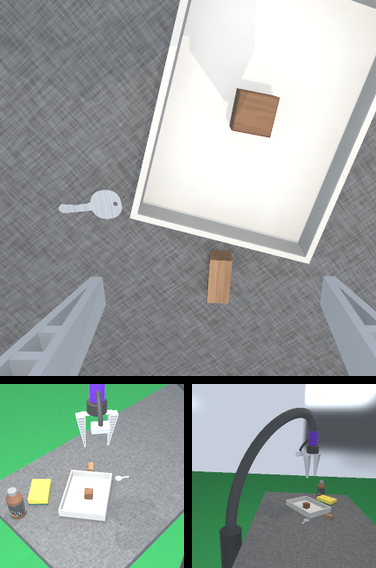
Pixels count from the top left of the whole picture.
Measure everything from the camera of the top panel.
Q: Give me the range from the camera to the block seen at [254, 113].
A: 267 mm from the camera.
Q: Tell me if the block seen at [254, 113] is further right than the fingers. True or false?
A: True
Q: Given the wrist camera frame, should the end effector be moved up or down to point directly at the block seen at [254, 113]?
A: Move up in the image.
